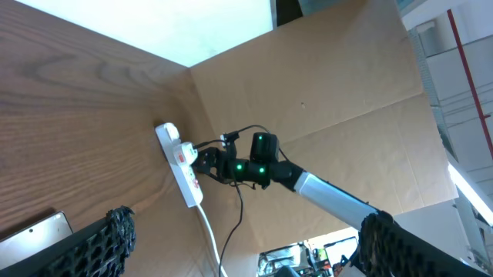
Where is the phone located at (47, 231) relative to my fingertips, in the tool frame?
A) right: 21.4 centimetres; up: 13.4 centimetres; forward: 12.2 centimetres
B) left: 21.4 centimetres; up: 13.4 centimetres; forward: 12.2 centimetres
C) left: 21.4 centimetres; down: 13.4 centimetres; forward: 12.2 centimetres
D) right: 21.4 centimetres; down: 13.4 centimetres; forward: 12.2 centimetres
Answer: C)
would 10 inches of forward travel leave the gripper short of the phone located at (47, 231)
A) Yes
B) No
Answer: B)
